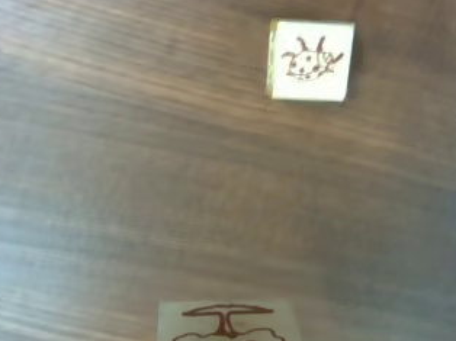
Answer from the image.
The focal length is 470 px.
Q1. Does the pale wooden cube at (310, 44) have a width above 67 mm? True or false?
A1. False.

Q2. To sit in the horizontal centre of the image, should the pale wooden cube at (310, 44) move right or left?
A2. left

